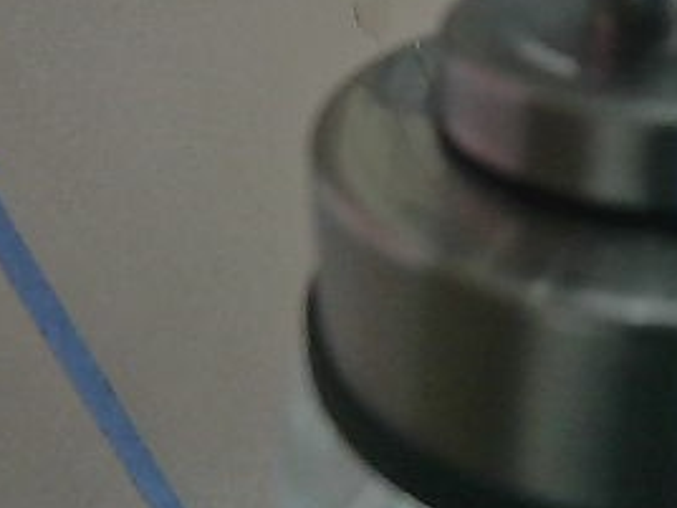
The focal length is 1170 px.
Is the point at 385,418 or is the point at 183,152 the farther one from the camera?
A) the point at 183,152
B) the point at 385,418
A) the point at 183,152
Guess how far the point at 319,360 is from the lens.
A) 13.1cm
B) 25.6cm
B) 25.6cm
Checking: how far is the point at 231,370 from my camera right now?
A) 38.2cm
B) 5.7cm
C) 10.8cm
D) 20.3cm
A) 38.2cm
Estimate the camera's range to the point at 94,365.
A) 13.7cm
B) 32.5cm
C) 21.1cm
D) 49.9cm
B) 32.5cm
